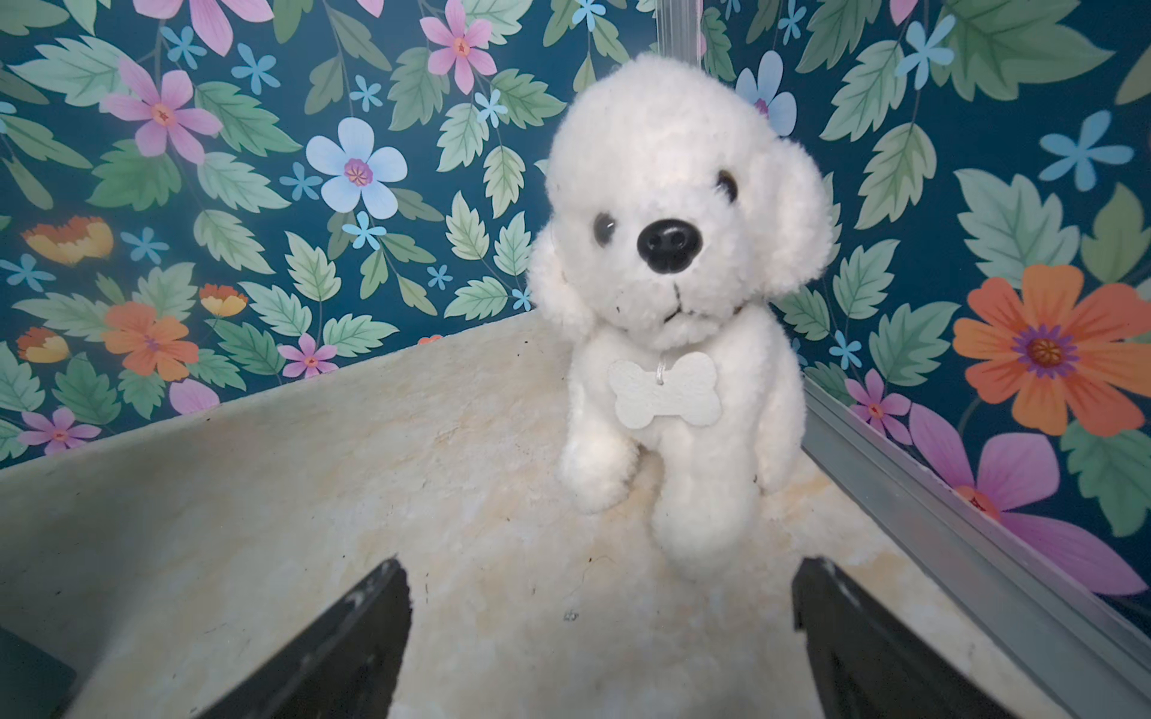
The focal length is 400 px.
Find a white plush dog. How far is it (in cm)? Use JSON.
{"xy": [689, 228], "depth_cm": 14.6}
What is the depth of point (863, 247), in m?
0.302
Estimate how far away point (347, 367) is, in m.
0.471
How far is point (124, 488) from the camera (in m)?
0.348
